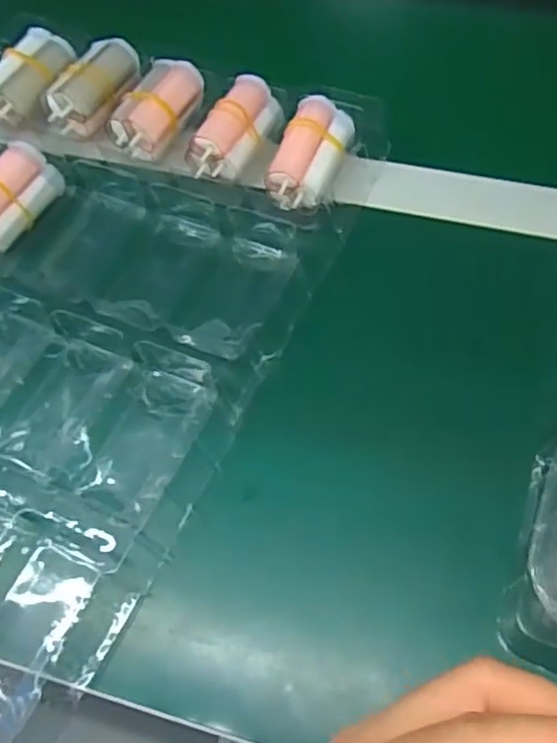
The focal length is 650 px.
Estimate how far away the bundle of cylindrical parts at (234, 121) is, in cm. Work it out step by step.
Opposite edges: (269, 87), (195, 177)
Actual span ≈ 7.0 cm
Span in the image = √((269 - 195)² + (177 - 87)²) = 117 px
Distance from the camera = focal length × actual span / span in the image = 650 × 7.0 / 117 = 38.9 cm
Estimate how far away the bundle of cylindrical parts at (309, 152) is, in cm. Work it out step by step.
Opposite edges: (334, 102), (281, 207)
Actual span ≈ 6.9 cm
Span in the image = √((334 - 281)² + (207 - 102)²) = 118 px
Distance from the camera = focal length × actual span / span in the image = 650 × 6.9 / 118 = 38.0 cm
